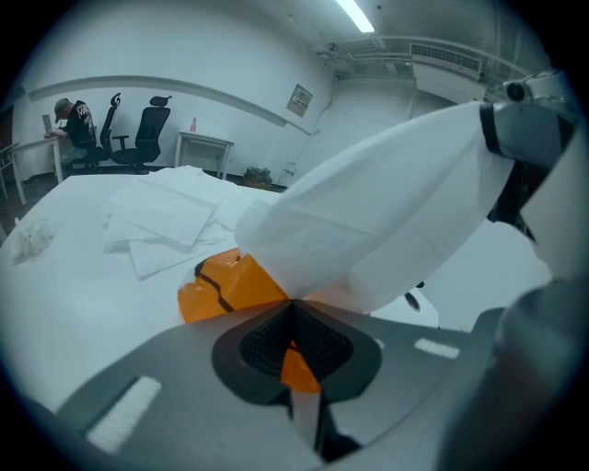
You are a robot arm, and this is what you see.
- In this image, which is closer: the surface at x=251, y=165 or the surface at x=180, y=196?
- the surface at x=180, y=196
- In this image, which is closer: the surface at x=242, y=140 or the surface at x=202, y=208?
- the surface at x=202, y=208
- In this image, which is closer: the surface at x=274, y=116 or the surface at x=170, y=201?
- the surface at x=170, y=201
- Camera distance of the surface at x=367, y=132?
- roughly 1.70 m
